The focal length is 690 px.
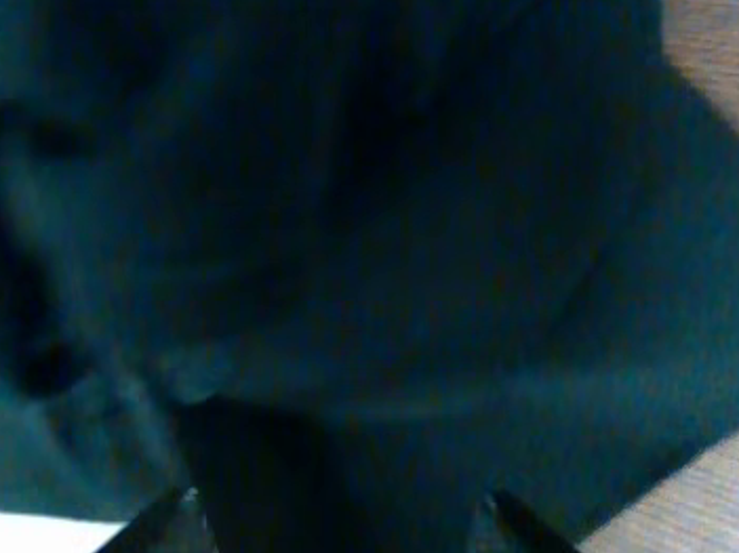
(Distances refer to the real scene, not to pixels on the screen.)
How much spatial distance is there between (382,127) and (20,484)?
160 millimetres

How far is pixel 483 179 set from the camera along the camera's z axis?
0.472 ft

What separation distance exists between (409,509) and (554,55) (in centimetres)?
10.5

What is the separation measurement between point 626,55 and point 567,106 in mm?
14

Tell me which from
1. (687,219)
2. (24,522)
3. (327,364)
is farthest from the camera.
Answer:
(24,522)

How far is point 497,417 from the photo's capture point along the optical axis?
0.493 ft

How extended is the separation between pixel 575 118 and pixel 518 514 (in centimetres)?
8.4

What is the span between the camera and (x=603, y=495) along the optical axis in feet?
0.466

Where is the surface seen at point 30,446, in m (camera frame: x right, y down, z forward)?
(-0.102, 0.051, 0.200)

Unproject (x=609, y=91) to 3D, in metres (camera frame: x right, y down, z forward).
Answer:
(0.047, -0.036, 0.136)

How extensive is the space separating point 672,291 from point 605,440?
3.3 centimetres

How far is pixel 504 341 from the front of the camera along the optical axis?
0.476 ft

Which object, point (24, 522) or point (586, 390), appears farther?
point (24, 522)

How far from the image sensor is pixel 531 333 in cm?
14.3

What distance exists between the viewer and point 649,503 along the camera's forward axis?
0.140 m

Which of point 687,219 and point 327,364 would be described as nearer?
point 687,219

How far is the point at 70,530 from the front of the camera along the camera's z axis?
0.213 m

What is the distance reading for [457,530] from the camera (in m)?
0.155

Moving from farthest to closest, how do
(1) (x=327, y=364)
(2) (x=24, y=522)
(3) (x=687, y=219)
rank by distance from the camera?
(2) (x=24, y=522)
(1) (x=327, y=364)
(3) (x=687, y=219)

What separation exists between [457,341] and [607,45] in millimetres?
67

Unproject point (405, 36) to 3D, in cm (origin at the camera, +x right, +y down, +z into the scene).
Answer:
(0.7, -5.0, 14.1)

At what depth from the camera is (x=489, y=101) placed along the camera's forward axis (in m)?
0.143

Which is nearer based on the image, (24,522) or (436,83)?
(436,83)
